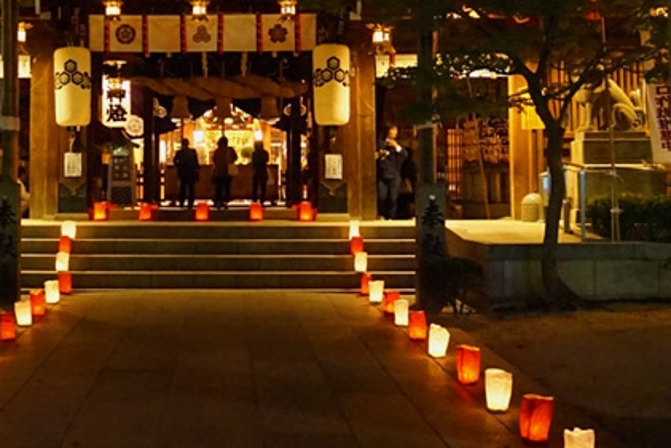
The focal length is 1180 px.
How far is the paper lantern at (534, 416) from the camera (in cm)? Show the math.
Edge pixels: (536, 393), (536, 445)
True size ≈ 34.7 cm
Size in pixels = 445 - 393 = 52 px
Depth = focal length × true size / size in pixels = 1180 × 34.7 / 52 = 787.4 cm
